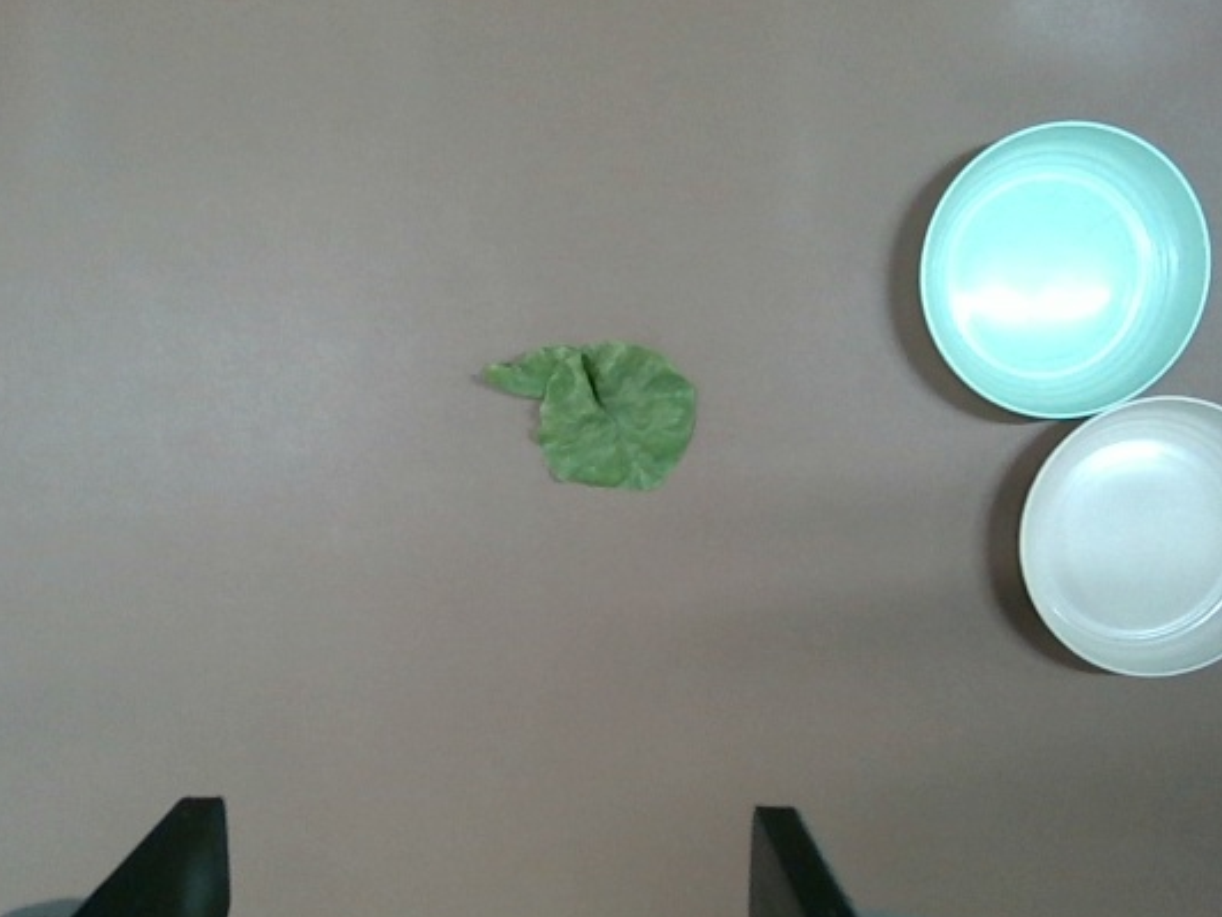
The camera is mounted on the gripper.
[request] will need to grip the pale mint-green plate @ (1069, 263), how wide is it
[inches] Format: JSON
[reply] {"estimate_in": 7.7}
